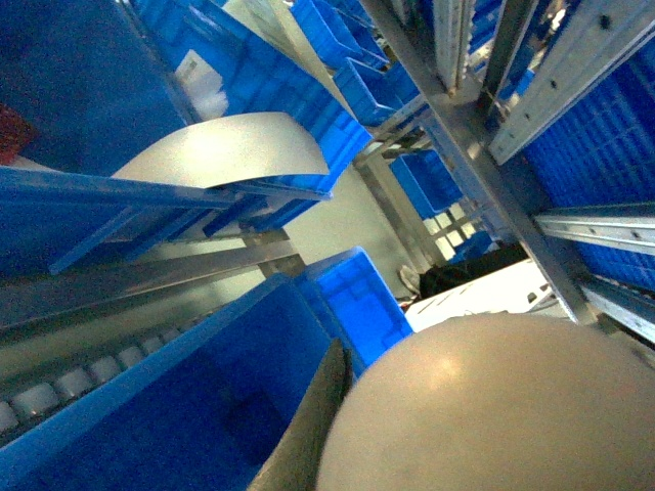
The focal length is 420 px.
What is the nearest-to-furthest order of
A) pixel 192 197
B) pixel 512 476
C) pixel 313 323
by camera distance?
pixel 512 476, pixel 192 197, pixel 313 323

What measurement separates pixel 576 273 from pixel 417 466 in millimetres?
978

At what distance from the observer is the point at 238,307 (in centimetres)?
43.3

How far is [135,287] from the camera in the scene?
501 millimetres

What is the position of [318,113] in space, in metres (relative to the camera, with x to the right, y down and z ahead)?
(-0.026, -0.215, 0.625)

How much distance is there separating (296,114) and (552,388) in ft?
1.935

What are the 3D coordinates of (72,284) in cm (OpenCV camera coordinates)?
(-26.8, 3.1, 41.7)

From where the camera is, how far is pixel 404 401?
7.1 centimetres

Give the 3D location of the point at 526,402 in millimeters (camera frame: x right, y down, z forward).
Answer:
(30, 23, 64)

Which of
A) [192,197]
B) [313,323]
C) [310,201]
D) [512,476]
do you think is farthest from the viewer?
[310,201]

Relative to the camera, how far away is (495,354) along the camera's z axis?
0.236 feet

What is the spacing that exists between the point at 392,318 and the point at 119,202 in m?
0.626

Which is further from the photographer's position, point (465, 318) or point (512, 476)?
point (465, 318)

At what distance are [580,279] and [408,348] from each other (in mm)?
955

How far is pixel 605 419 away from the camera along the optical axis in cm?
6.2

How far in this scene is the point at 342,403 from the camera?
8.8cm

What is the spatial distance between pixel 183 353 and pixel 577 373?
0.296 metres

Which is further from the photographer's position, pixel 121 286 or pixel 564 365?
pixel 121 286

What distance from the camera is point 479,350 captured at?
2.91 inches

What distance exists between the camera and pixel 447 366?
2.86 inches

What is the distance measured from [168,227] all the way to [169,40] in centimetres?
29.1

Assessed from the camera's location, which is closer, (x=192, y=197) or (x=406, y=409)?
(x=406, y=409)

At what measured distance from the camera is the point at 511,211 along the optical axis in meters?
0.915
